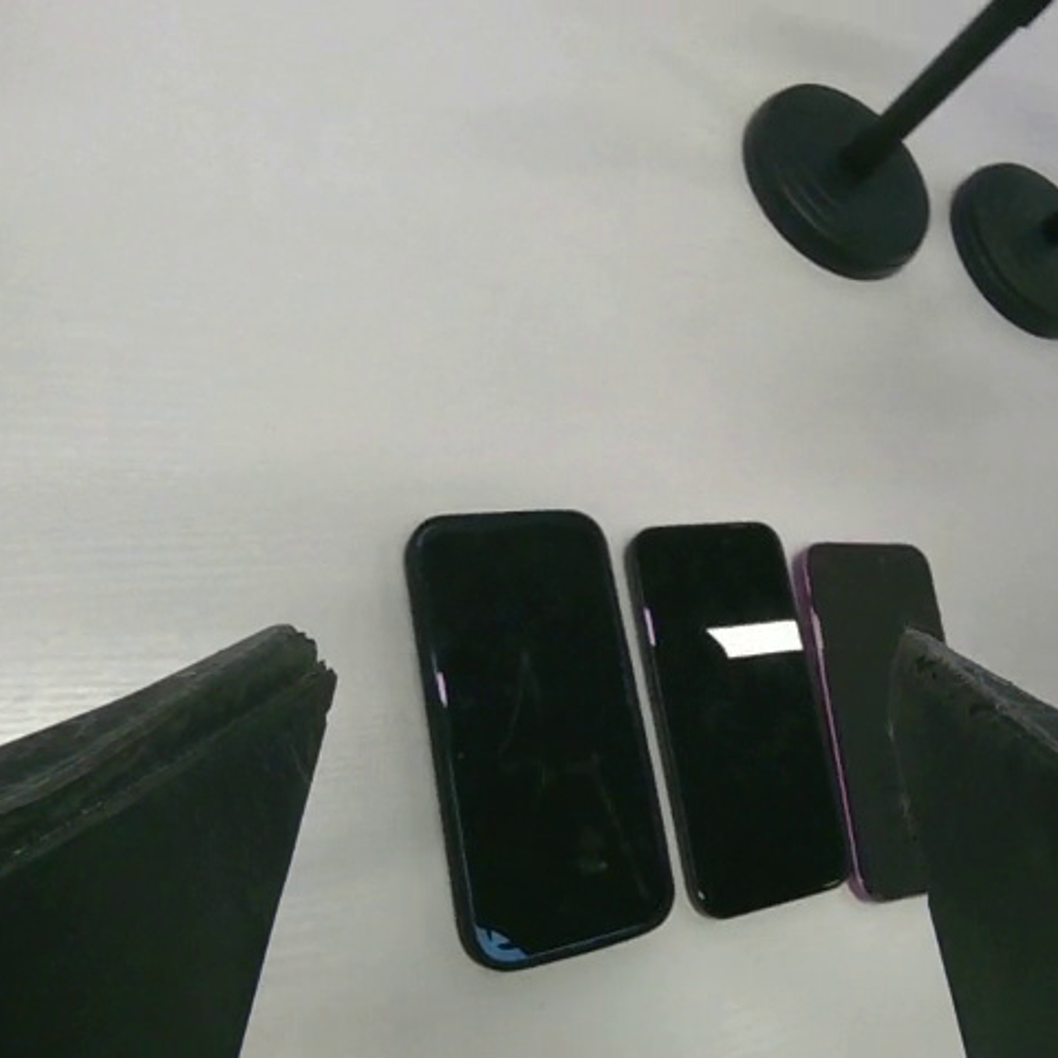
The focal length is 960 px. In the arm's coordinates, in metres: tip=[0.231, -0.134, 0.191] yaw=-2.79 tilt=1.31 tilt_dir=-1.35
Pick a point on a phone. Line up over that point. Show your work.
Phone: pixel (532, 704)
Where the gripper would land: (366, 791)
Error right in the image: about 0.051 m
Error up in the image: about 0.032 m
Image right, in the arm's axes = (cos(yaw), sin(yaw)) = (cos(-2.79), sin(-2.79)) = (-0.939, -0.344)
Image up, in the arm's axes = (-sin(yaw), cos(yaw)) = (0.344, -0.939)
Move = error right * image right + error up * image up = 0.051 * (-0.939, -0.344) + 0.032 * (0.344, -0.939) = (-0.037, -0.048) m
Goal = tip + move = (0.231, -0.134) + (-0.037, -0.048) = (0.194, -0.182) m
Distance to move = sqrt((-0.037)^2 + (-0.048)^2) = 0.061 m
Lined up before the move (within 0.02 m)? 0.061 >= 0.02, so no
